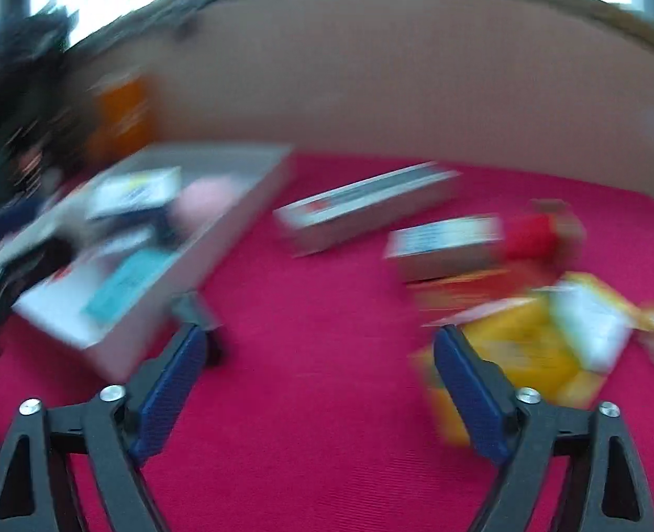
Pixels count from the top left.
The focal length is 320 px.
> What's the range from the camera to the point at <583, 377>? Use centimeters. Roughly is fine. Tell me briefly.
Along the camera's viewing axis, the point at <583, 377> is 10 cm out.
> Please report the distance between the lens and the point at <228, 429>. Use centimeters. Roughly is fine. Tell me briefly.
The point at <228, 429> lies at roughly 15 cm from the camera.
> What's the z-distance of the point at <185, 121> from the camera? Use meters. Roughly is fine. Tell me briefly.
The point at <185, 121> appears at a camera distance of 0.46 m.
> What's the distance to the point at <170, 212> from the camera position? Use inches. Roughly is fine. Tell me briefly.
From the lens, the point at <170, 212> is about 10 in away.
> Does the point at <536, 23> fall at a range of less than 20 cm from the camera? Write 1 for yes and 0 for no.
0
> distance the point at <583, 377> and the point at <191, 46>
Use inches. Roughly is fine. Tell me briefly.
Straight-line distance, the point at <583, 377> to the point at <191, 46>: 22 in.
